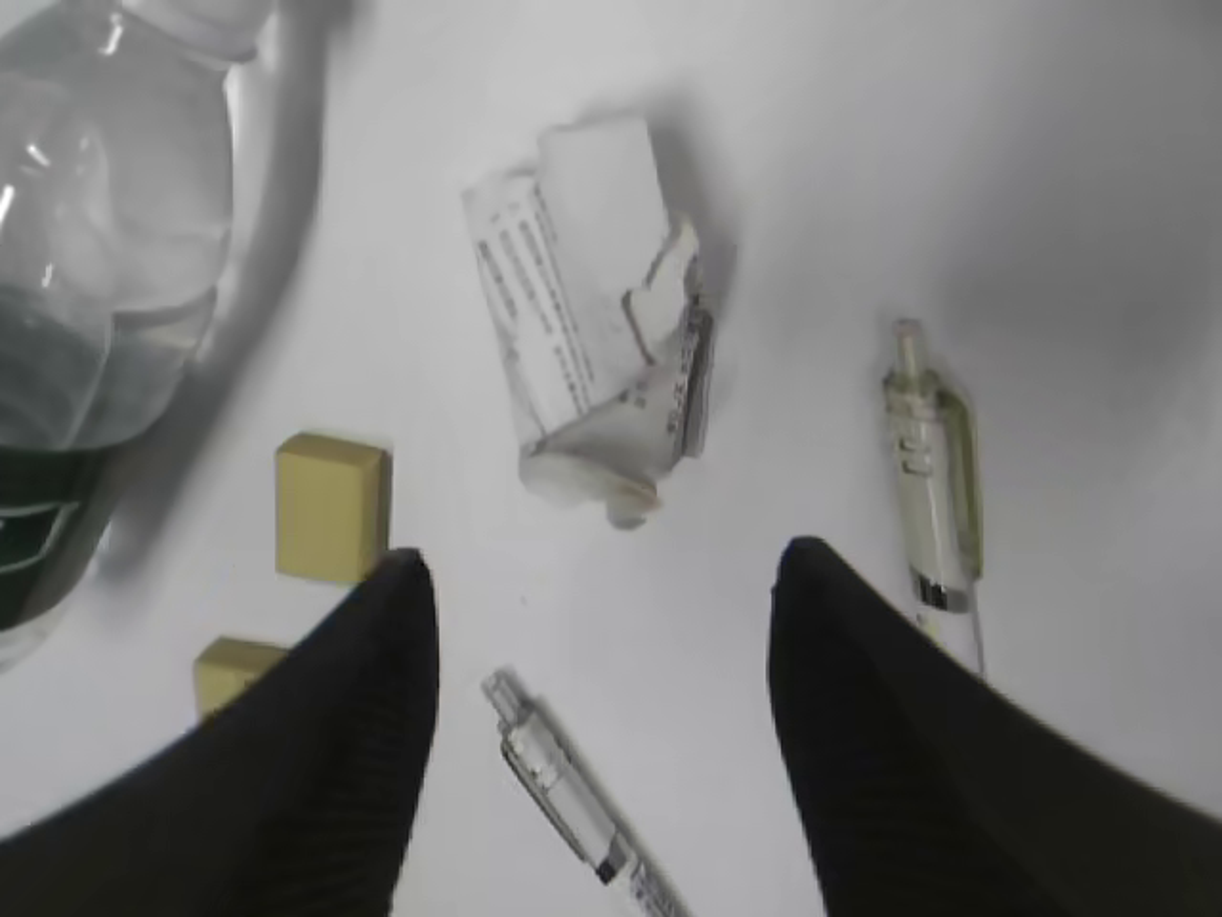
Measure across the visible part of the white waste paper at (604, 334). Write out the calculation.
Physical size ~ 7.2 cm
Endpoints: (561, 131), (643, 518)
Size in the image = sqrt((643 - 561)**2 + (518 - 131)**2) = 396 px
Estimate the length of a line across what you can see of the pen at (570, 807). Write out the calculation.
Physical size ~ 1.4 cm
Endpoints: (552, 822), (593, 791)
Size in the image = sqrt((593 - 552)**2 + (822 - 791)**2) = 51 px
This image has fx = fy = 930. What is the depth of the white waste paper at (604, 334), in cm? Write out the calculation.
Distance from the camera = focal length * physical size / size in the image = 930 * 7.2 / 396 = 16.9 cm
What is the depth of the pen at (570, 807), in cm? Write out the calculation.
Distance from the camera = focal length * physical size / size in the image = 930 * 1.4 / 51 = 25.5 cm
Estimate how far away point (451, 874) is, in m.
0.27
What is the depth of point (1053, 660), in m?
0.21
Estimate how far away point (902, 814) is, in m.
0.08
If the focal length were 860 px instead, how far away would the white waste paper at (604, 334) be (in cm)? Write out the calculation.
Distance from the camera = focal length * physical size / size in the image = 860 * 7.2 / 396 = 15.6 cm
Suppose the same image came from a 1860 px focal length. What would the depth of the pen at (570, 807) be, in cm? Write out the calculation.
Distance from the camera = focal length * physical size / size in the image = 1860 * 1.4 / 51 = 51.1 cm
